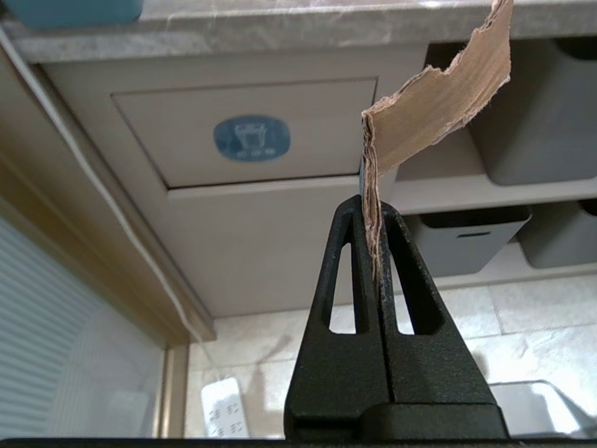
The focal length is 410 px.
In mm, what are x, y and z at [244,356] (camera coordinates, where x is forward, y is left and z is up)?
(1071, 139, -343)

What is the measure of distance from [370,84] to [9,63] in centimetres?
34.8

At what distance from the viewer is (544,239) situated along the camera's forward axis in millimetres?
1004

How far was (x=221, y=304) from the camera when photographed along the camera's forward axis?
1.039m

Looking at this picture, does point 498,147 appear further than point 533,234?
No

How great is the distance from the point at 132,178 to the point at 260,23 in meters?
0.319

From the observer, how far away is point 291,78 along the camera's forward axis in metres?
0.457

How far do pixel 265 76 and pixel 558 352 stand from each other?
3.409 ft

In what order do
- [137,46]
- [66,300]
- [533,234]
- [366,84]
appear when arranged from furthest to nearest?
1. [533,234]
2. [66,300]
3. [366,84]
4. [137,46]

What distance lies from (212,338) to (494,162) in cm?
80.5

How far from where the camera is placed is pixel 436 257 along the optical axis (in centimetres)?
97.3

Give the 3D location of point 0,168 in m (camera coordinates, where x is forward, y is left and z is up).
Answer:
(0.452, 0.311, 0.058)

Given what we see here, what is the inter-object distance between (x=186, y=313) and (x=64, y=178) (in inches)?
19.68

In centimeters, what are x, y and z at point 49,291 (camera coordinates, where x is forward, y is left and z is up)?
(55.9, 32.5, -8.9)

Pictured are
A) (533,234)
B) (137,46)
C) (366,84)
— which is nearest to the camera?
(137,46)

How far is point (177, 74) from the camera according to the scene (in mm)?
442

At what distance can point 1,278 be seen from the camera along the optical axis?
18.84 inches

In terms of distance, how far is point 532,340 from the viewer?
3.382 feet

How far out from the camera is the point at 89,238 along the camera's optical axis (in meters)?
0.617

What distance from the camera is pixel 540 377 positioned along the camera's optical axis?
982 mm

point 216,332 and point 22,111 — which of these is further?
point 216,332

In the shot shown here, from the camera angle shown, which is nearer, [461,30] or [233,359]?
[461,30]

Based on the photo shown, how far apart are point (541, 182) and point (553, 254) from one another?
35.9cm
